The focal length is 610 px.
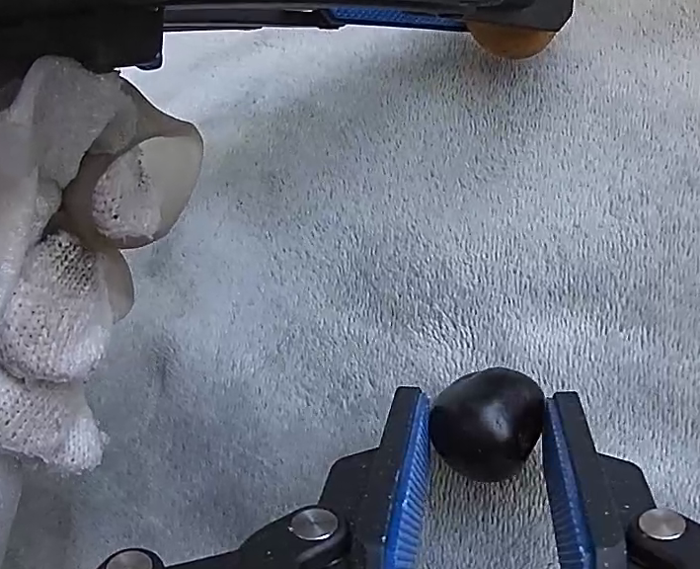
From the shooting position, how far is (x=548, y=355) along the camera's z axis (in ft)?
0.447

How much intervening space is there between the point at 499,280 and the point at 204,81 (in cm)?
14.6

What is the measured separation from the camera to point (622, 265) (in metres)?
0.135

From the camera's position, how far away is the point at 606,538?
72 mm

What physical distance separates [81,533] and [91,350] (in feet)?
0.347

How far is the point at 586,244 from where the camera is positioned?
14.1 cm

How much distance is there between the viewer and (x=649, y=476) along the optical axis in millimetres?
116

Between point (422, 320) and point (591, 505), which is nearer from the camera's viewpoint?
point (591, 505)

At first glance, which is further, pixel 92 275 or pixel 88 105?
pixel 92 275

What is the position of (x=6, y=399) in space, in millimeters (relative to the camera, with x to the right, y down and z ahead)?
(-64, 21, 97)

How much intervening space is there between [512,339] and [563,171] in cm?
4.8

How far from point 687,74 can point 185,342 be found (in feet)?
0.548

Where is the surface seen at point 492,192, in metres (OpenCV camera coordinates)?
(0.038, -0.025, 0.158)

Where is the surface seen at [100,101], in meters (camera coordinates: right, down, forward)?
(-0.041, -0.028, 0.088)

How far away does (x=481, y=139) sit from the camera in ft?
0.542

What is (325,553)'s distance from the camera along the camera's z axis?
0.252 ft

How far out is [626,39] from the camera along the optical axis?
0.510ft

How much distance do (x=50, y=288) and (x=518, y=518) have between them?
0.106 metres

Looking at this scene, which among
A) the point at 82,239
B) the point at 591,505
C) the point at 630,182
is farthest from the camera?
the point at 630,182

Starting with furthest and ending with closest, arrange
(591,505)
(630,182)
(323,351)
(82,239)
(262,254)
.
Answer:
(262,254) → (323,351) → (630,182) → (82,239) → (591,505)

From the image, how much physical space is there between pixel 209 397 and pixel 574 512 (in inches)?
4.56

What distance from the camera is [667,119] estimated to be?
5.58 inches
